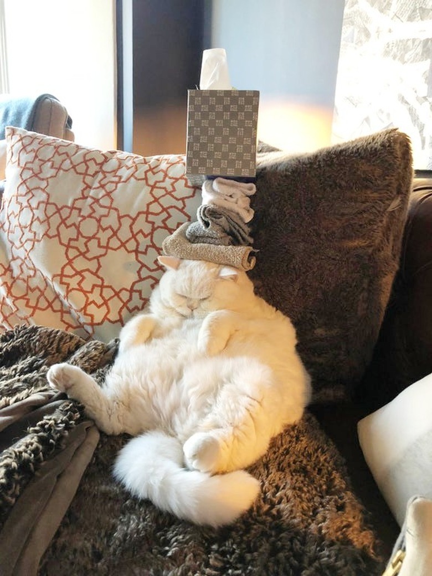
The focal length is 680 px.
[request] Ignore everything else; how wide is the patterned tissue box located at (221, 133)? Give it in millimetres.
[reply] The patterned tissue box located at (221, 133) measures 107 millimeters across.
[request] How far does the folded gray towel located at (207, 250) extend at its longest? Give it in millimetres.
[reply] In real life, the folded gray towel located at (207, 250) is about 143 millimeters long.
[request] What is the longest measurement of the folded white towel located at (229, 196)? Give it in millimetres.
[reply] The overall length of the folded white towel located at (229, 196) works out to 88 millimeters.
